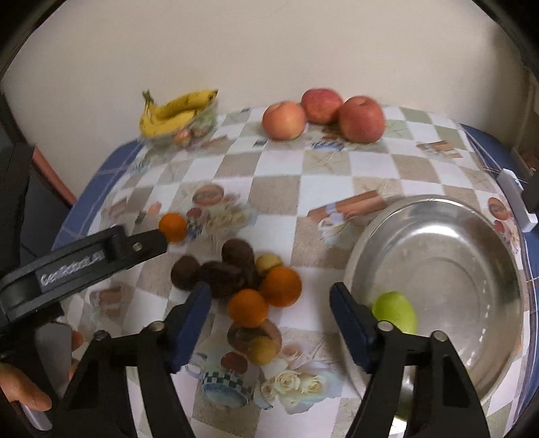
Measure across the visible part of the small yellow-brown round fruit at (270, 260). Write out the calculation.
True size ≈ 2.4 cm
Edges: (256, 268), (278, 256)
Size in the image = √((278 - 256)² + (268 - 256)²) = 25 px
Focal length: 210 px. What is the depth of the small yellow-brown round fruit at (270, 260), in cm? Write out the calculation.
Depth = focal length × true size / size in the image = 210 × 2.4 / 25 = 20.2 cm
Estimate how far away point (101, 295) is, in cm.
23.6
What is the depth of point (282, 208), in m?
0.246
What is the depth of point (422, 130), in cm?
27.6
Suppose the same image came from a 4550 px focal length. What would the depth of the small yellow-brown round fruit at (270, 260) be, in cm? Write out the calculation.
Depth = focal length × true size / size in the image = 4550 × 2.4 / 25 = 436.8 cm
